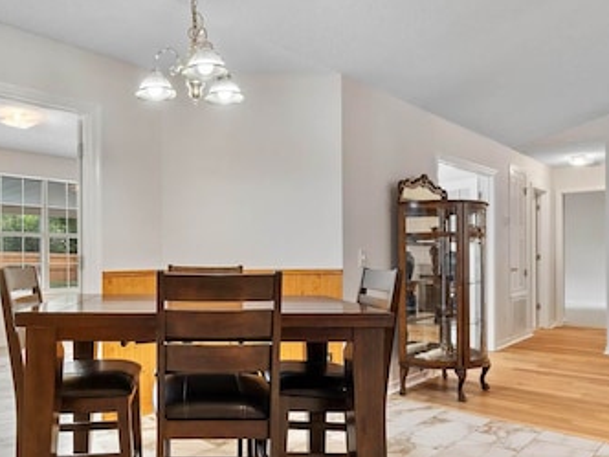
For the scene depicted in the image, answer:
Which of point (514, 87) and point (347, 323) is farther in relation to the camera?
point (514, 87)

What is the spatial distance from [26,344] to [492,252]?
206 inches

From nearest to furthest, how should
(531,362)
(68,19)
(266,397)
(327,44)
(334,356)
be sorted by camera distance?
(266,397) → (68,19) → (327,44) → (334,356) → (531,362)

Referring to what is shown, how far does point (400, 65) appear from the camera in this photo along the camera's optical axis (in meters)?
3.98

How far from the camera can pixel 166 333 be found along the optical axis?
159cm

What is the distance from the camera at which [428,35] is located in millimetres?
3621

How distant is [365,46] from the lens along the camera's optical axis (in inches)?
143

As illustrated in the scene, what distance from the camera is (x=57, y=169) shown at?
6320mm

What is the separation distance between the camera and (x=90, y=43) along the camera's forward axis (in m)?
3.17

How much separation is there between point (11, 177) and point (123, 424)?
5.07 metres

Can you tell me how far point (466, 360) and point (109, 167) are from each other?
2992mm

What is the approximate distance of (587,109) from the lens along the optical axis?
591 centimetres

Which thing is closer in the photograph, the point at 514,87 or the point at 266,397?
the point at 266,397

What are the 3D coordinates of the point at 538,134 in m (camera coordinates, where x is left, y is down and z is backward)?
(-2.40, -0.98, -6.32)

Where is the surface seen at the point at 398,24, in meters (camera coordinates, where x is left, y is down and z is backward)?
(-0.53, -1.22, -3.41)

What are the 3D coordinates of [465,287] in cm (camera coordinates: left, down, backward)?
(-119, 47, -442)

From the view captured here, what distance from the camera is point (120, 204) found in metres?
3.41

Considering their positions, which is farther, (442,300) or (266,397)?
(442,300)

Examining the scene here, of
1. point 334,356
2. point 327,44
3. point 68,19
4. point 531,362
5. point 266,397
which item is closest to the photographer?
point 266,397

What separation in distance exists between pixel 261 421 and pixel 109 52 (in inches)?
105

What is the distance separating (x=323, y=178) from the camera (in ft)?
12.9

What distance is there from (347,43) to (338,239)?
4.29 ft

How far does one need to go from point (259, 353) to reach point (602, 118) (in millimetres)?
5901
